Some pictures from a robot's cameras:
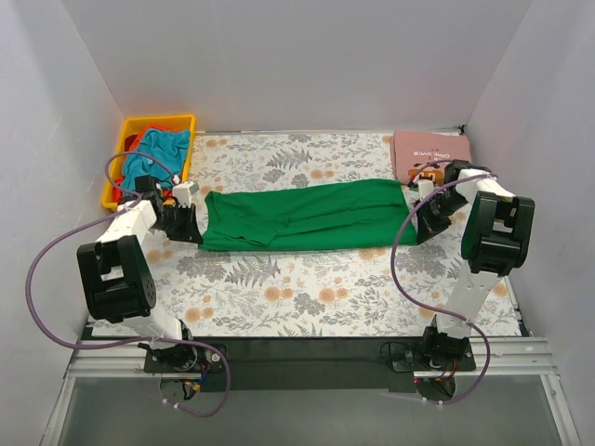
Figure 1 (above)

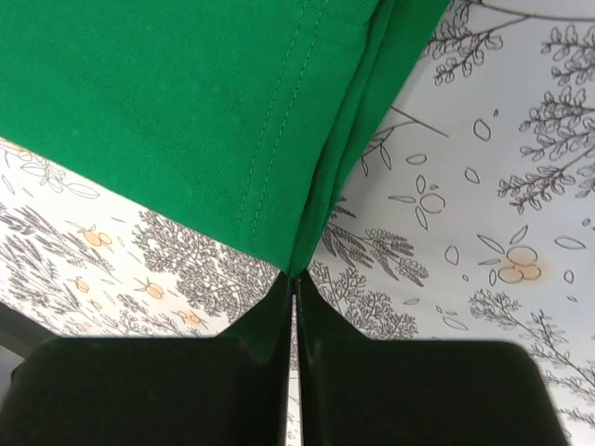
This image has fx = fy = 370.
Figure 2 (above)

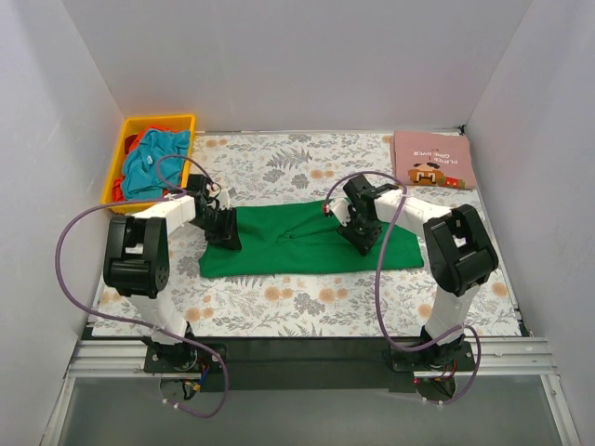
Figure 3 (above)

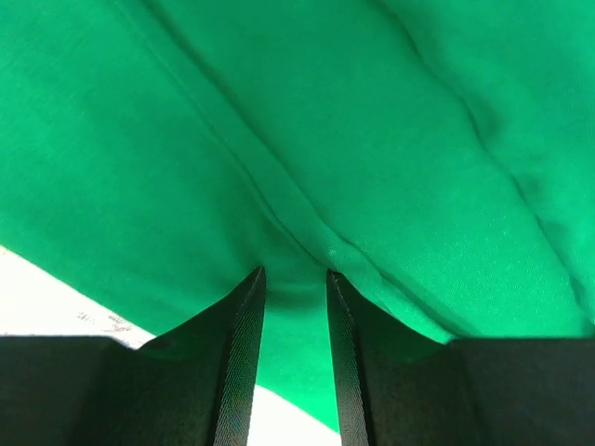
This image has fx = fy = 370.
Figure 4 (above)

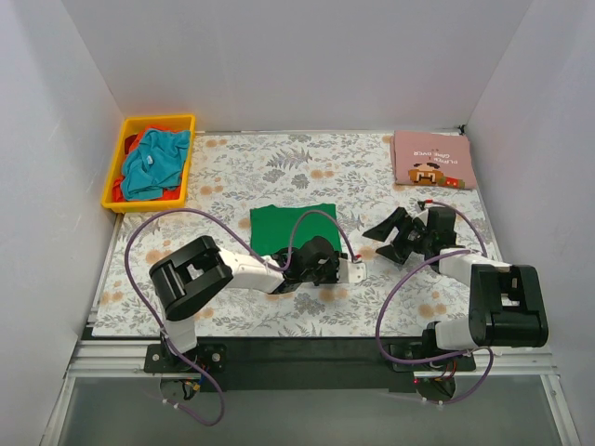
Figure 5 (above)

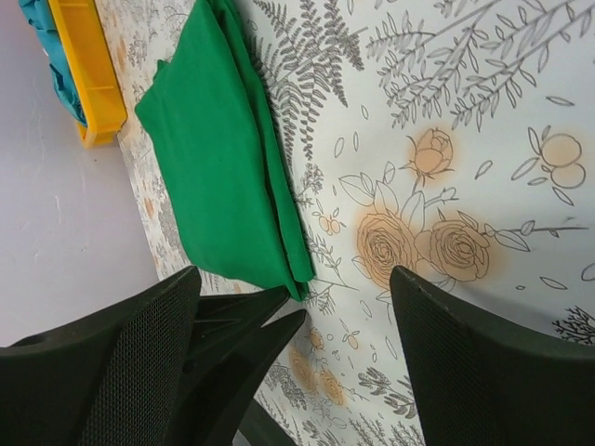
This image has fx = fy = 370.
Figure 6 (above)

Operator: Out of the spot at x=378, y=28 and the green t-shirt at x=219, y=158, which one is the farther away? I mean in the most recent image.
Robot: the green t-shirt at x=219, y=158
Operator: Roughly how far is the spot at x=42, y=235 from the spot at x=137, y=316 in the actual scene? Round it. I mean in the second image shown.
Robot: around 8cm
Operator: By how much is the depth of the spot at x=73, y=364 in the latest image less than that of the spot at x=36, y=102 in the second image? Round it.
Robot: 8cm
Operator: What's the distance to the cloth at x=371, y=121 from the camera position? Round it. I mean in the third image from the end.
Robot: around 11cm
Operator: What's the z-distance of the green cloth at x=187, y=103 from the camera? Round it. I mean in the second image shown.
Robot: around 13cm
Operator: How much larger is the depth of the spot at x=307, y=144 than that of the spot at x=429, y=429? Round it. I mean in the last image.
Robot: around 10cm
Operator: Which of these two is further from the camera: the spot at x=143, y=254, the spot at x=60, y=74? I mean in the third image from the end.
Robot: the spot at x=143, y=254
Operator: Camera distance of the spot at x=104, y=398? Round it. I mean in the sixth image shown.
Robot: around 8cm
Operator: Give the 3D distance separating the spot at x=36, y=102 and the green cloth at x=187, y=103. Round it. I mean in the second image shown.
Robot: around 7cm
